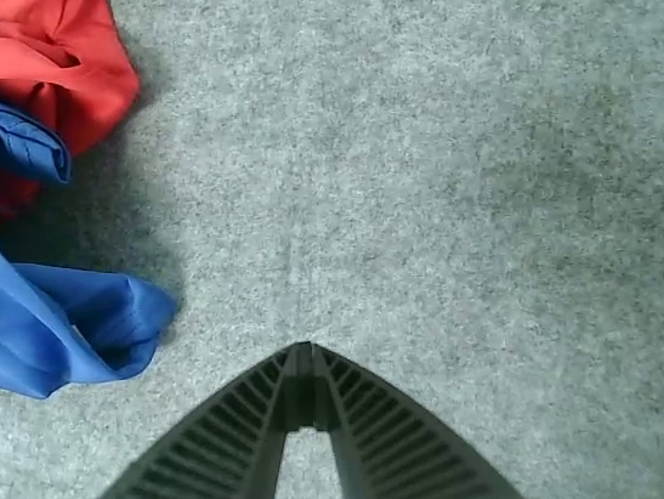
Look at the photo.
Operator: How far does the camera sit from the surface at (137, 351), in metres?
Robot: 0.273
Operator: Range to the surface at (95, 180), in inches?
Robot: 12.0
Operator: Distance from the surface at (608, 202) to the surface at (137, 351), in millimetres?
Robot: 239
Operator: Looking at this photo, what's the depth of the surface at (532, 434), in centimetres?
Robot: 26.0
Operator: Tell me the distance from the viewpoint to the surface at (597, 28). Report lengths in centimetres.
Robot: 26.1
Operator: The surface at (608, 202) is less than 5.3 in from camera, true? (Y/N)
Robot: N
